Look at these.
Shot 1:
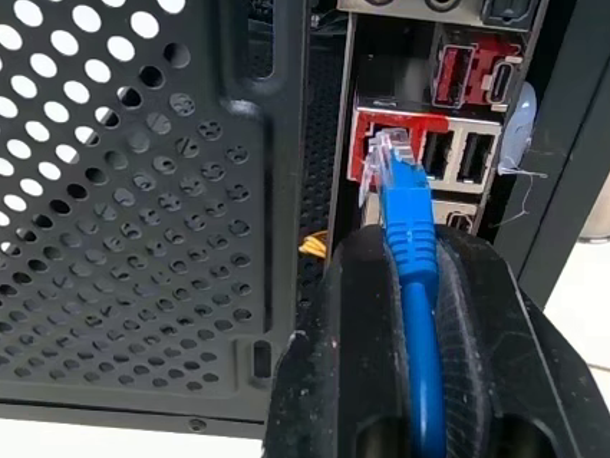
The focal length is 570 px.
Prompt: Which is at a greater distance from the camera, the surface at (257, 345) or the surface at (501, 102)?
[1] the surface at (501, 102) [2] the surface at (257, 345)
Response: 2

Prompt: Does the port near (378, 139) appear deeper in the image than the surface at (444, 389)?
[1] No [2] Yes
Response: 2

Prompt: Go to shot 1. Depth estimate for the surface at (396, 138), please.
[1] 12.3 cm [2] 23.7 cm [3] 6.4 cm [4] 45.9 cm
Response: 1

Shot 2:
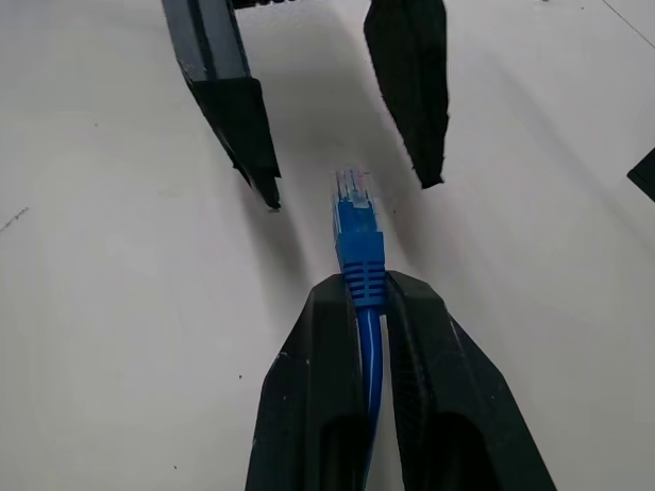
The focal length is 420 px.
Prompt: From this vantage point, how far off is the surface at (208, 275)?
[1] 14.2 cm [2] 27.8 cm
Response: 1

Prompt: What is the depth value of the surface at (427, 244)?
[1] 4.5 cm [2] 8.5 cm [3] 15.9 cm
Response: 3

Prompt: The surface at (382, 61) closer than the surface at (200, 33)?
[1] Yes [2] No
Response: 2

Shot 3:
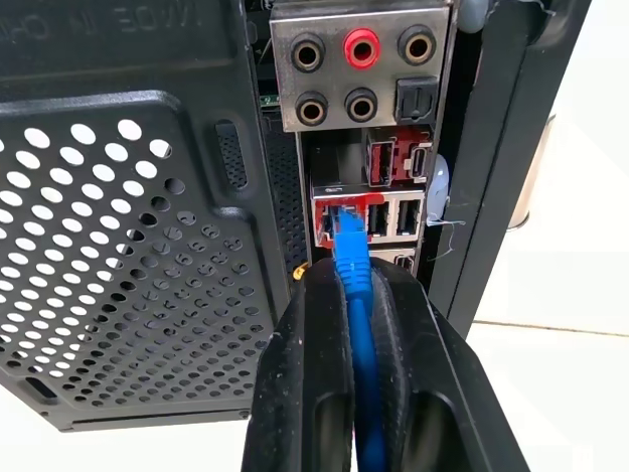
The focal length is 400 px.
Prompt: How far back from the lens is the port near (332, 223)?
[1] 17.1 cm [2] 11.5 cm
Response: 2

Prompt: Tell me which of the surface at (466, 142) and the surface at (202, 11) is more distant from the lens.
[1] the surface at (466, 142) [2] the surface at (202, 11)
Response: 1

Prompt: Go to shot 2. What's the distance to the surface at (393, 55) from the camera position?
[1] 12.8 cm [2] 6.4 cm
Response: 1

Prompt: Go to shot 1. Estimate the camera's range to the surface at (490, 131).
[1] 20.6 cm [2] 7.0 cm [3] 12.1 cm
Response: 3

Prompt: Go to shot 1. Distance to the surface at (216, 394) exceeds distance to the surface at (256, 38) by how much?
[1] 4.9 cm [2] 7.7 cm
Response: 2

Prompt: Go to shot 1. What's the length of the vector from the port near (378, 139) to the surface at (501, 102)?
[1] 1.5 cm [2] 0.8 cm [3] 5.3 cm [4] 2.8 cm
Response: 4

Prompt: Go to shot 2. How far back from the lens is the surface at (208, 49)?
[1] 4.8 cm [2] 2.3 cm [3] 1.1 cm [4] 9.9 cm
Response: 4

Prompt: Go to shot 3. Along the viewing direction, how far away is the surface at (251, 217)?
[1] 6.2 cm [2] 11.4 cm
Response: 2

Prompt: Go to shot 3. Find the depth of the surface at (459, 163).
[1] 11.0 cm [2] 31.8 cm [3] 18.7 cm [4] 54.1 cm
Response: 1

